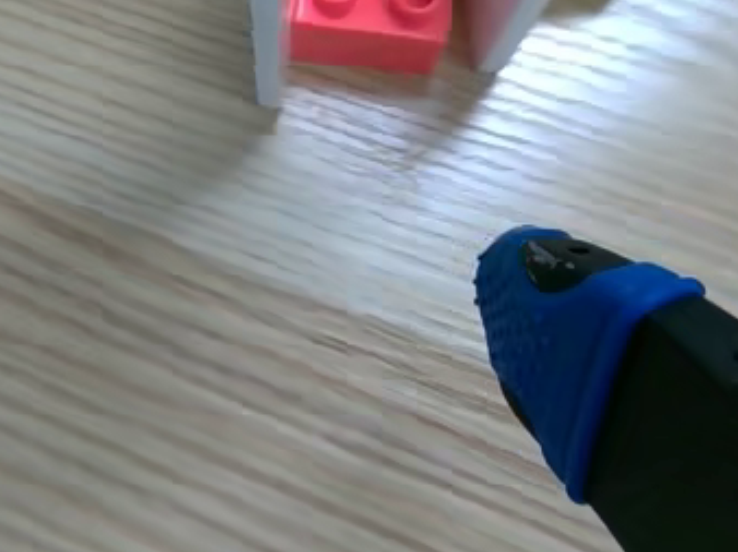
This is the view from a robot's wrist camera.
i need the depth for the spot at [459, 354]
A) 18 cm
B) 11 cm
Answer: A
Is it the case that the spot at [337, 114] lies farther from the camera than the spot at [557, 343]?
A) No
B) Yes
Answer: B
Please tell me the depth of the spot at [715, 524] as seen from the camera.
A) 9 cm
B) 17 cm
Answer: A
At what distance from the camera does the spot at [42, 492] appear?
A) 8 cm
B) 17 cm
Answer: B
